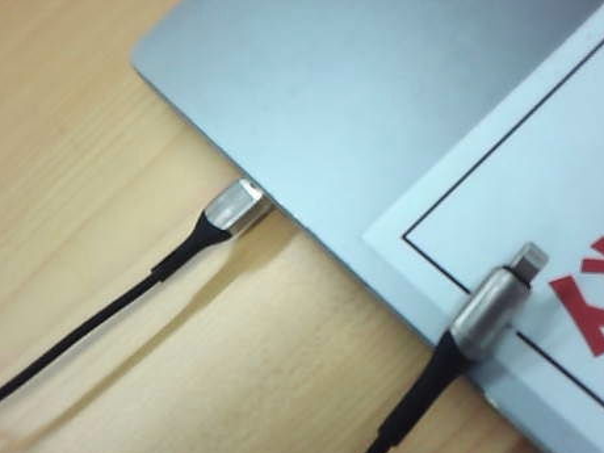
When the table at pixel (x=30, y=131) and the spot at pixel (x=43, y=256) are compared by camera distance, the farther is the table at pixel (x=30, y=131).
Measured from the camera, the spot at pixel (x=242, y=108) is 192 millimeters away.
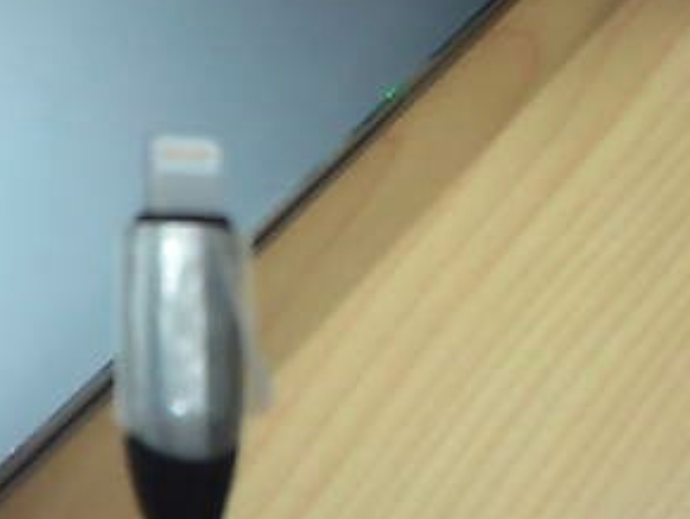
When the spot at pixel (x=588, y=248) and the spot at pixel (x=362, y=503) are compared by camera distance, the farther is the spot at pixel (x=588, y=248).
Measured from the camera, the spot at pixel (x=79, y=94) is 211 millimeters away.
